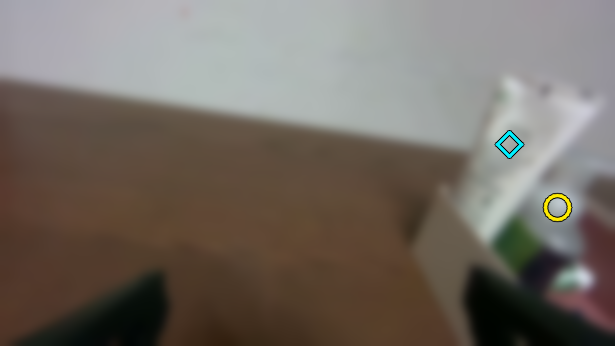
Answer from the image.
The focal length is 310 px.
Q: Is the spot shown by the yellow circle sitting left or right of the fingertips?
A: right
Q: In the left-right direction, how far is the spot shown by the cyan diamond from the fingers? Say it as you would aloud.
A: right: one hundred sixty-six millimetres
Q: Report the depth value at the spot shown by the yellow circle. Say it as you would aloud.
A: two hundred fifty-six millimetres
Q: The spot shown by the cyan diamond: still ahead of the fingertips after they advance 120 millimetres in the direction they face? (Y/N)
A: Y
